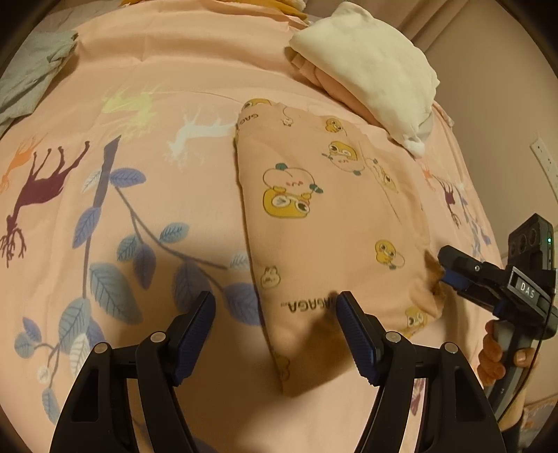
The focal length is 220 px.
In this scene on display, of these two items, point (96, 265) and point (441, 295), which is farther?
point (441, 295)

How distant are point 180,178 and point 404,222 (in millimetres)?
199

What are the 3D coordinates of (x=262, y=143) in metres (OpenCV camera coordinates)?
(-0.013, -0.076, 0.158)

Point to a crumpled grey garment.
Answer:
[31,80]

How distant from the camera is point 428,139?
1.278ft

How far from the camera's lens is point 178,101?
0.572ft

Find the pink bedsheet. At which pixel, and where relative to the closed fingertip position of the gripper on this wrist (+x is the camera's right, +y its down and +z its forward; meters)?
(146, 87), offset (-0.154, -0.214, 0.040)

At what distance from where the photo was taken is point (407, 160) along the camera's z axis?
301 millimetres

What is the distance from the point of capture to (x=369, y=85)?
0.803 feet

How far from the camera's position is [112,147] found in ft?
0.428

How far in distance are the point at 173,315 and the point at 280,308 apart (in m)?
0.062

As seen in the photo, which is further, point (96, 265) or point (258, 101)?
point (258, 101)

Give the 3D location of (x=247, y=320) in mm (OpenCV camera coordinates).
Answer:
(-19, 49, 124)

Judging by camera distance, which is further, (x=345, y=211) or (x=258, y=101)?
(x=258, y=101)

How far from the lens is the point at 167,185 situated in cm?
13.9

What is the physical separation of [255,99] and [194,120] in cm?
6.4

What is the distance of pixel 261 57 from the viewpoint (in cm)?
24.6

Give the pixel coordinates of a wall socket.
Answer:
(544, 164)

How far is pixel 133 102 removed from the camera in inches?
6.10

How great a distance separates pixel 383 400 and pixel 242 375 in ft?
0.286

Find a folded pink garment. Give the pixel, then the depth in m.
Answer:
(331, 227), 0.143 m
